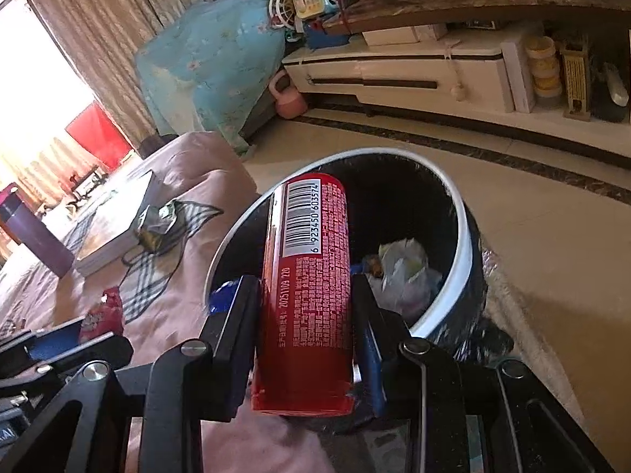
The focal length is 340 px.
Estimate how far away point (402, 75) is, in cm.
103.6
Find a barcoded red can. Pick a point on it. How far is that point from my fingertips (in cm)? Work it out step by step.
Where the fingertips would meet: at (303, 291), depth ≈ 12.9 cm
Barcoded red can: at (308, 298), depth ≈ 9.9 cm
Forward = object depth − fingertip depth = 9.9 − 12.9 = -3.0 cm
Right of the fingertips ≈ 0.1 cm
Down from the fingertips ≈ -0.6 cm
Distance = √(forward² + right² + down²) = √((-3.0)² + 0.1² + (-0.6)²) = 3.1 cm
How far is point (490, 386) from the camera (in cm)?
6.3
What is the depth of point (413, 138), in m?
1.123
